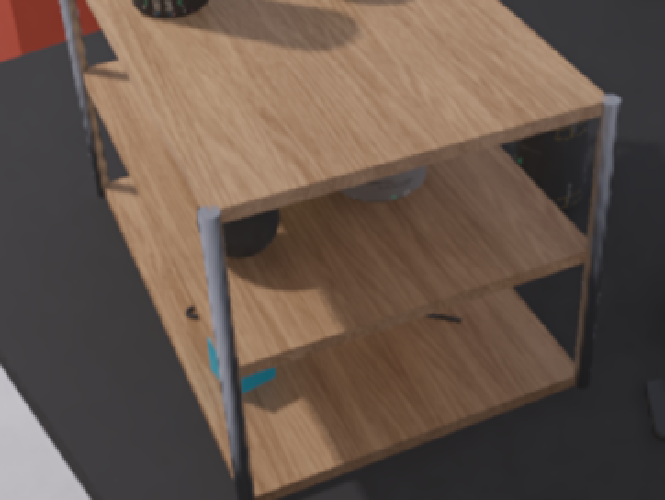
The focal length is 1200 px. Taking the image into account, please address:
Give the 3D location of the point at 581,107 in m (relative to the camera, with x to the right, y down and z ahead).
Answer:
(0.186, -0.106, 0.887)

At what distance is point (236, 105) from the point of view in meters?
0.908

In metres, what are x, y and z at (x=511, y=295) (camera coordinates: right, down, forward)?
(0.173, 0.044, 1.163)

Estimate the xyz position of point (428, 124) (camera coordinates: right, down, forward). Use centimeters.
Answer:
(7.0, -9.2, 87.8)

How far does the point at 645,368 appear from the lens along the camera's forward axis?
1.095m

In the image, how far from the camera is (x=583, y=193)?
1292mm

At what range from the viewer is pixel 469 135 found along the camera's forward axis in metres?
0.865

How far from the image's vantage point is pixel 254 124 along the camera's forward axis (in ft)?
2.913

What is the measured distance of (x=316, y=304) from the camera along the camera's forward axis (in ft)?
3.119

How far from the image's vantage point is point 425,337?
1.125 metres

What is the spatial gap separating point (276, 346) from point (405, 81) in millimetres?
224

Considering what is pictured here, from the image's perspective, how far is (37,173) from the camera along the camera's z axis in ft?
4.519

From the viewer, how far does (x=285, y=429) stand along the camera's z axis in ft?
3.441
